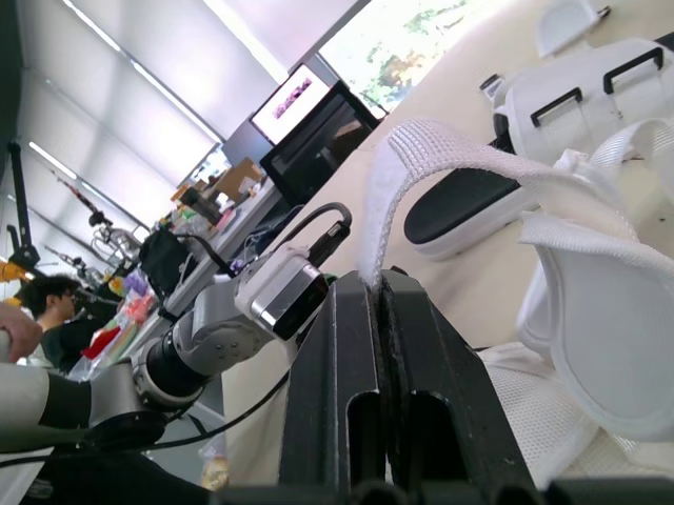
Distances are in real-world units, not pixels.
(1) Between point column 163, row 421 and point column 586, row 53, what's the distance? Round it.
Solution: It's about 45cm.
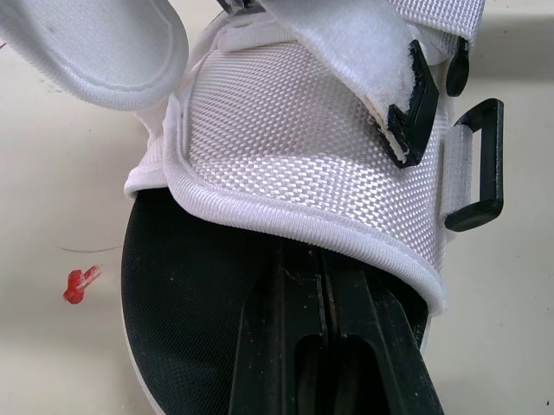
(2) Between point column 446, row 389 and point column 325, row 111, what's the distance? Round it.
Solution: It's about 8cm.
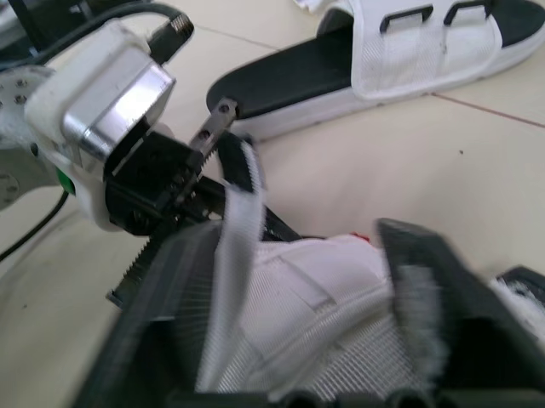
(3) Between point column 88, row 161 and point column 51, row 277, what's the distance? Round it.
Solution: It's about 17cm.
